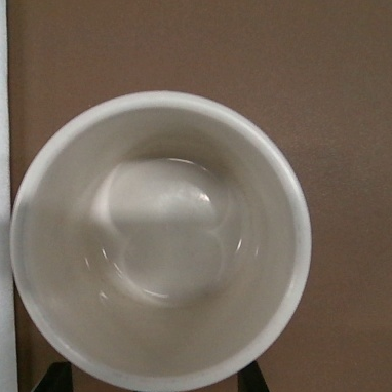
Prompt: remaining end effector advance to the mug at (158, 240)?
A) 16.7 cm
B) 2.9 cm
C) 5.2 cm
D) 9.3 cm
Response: C

